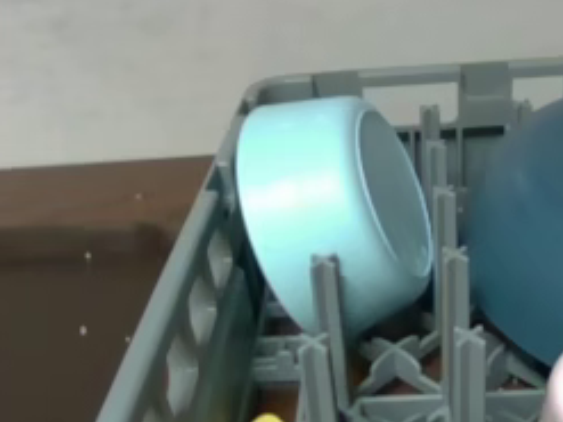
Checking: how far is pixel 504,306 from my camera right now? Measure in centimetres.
30.3
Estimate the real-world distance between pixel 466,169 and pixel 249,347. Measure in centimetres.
21.3
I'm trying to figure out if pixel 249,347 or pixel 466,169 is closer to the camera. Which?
pixel 249,347
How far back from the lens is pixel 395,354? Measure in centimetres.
34.4
